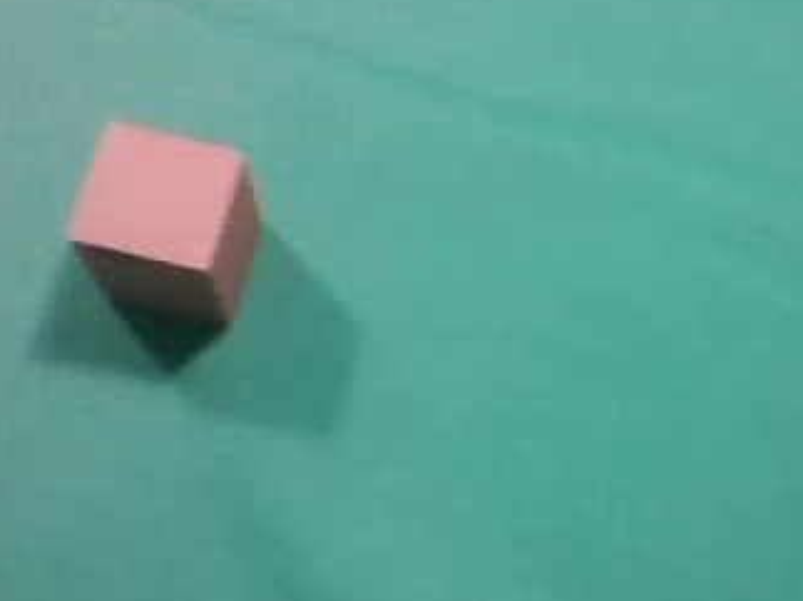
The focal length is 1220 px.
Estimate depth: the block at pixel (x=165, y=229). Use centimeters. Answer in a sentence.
The distance from the camera to the block at pixel (x=165, y=229) is 26.7 centimeters.
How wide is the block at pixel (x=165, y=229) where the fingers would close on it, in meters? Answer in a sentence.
The physical width of the block at pixel (x=165, y=229) comes out to 0.041 meters.
